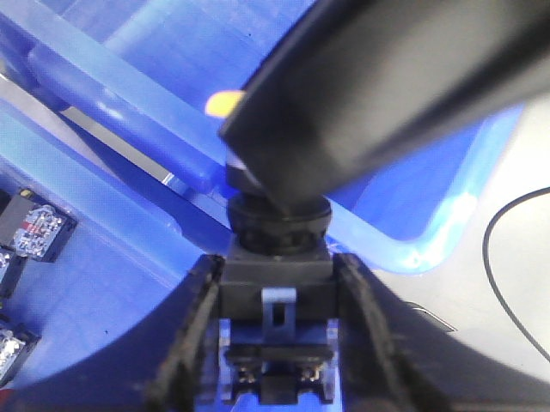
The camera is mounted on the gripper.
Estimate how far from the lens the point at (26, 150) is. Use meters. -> 0.178 m.
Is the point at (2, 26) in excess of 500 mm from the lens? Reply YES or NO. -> NO.
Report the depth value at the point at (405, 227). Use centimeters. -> 22.4 cm.
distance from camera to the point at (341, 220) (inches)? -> 7.6 in.
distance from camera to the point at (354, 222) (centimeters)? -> 19.3 cm.
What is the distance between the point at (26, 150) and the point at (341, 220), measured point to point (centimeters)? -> 13.9 cm.
